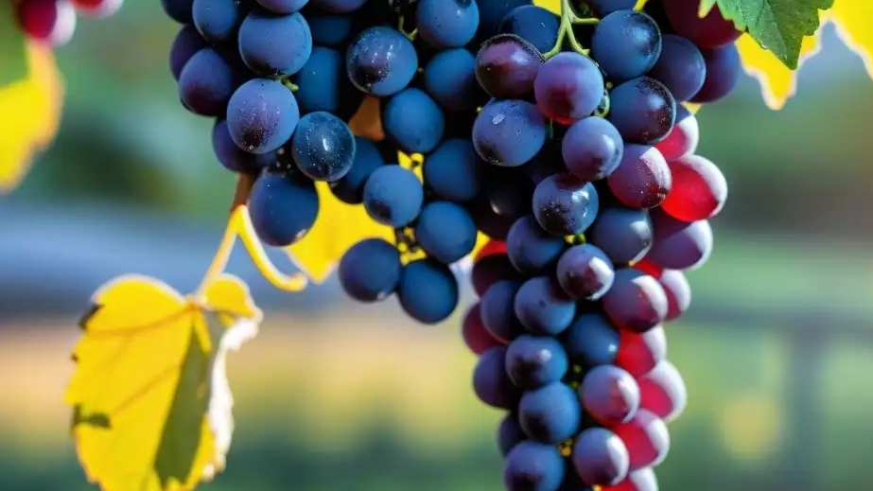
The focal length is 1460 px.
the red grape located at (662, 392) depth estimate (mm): 366
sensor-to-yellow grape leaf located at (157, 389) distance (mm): 419
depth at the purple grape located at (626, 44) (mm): 321
